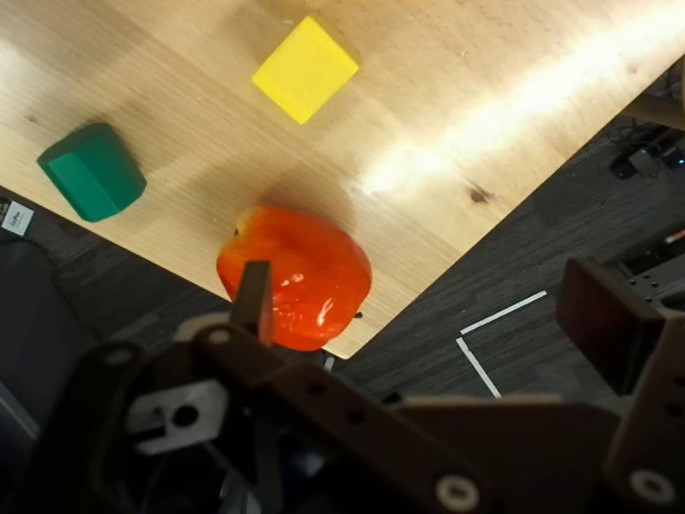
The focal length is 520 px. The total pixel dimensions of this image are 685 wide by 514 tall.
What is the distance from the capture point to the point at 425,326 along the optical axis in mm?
1580

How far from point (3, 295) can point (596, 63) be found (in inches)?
44.80

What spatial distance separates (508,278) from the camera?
1500 millimetres

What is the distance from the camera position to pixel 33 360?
3.436 ft

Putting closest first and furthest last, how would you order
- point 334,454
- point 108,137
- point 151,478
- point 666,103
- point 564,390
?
point 334,454 < point 151,478 < point 108,137 < point 666,103 < point 564,390

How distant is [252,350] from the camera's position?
0.11 m

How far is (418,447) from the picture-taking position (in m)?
0.07

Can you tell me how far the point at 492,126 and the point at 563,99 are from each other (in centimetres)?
4.2

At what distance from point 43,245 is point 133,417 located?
1327mm

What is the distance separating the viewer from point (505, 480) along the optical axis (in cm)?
7.8

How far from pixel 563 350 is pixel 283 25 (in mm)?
1619

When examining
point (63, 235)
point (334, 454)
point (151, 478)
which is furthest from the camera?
point (63, 235)

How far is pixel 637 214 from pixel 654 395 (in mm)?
1517

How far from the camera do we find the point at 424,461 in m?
0.07

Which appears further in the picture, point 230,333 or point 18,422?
point 18,422

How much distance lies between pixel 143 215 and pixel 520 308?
1.40 m

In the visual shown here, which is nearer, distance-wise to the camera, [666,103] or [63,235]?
[666,103]

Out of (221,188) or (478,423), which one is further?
(221,188)

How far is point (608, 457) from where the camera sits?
7.2 centimetres

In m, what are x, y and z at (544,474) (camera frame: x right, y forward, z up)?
(0.030, 0.079, -0.033)

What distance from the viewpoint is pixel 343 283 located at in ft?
0.95

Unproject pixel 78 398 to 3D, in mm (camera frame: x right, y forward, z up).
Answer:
(-47, 92, -25)

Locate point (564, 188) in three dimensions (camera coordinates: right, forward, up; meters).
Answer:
(0.569, 1.353, 0.175)
